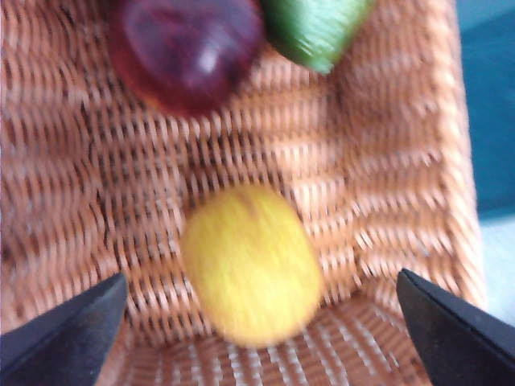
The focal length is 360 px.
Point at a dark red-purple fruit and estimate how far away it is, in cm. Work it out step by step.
Position in the image: (187, 49)
Edges: (110, 58), (256, 58)
Size in the image = 256 - 110 = 146 px
Actual size ≈ 5.8 cm
Distance = focal length · actual size / size in the image = 360 · 5.8 / 146 = 14.3 cm
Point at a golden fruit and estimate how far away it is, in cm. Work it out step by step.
Position in the image: (250, 264)
Edges: (218, 192), (285, 340)
Size in the image = √((285 - 218)² + (340 - 192)²) = 162 px
Actual size ≈ 7.1 cm
Distance = focal length · actual size / size in the image = 360 · 7.1 / 162 = 15.8 cm
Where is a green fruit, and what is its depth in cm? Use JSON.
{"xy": [315, 28], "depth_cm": 15.1}
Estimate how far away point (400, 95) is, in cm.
16.3
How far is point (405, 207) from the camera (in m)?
0.17
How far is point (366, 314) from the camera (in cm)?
19.6
